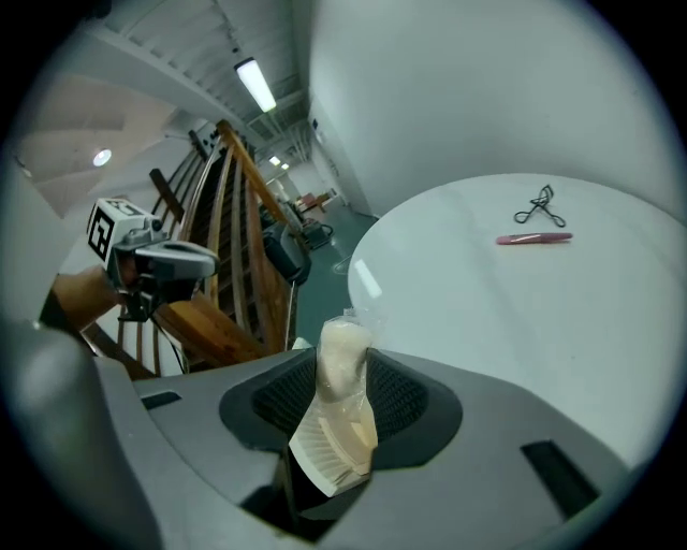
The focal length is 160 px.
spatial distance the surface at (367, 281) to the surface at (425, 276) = 0.081 meters
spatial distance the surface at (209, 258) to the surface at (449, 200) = 0.455 meters
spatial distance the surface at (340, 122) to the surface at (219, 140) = 1.428 meters
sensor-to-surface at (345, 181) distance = 2.752 meters
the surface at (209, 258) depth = 0.164 meters
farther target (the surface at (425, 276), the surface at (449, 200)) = the surface at (449, 200)
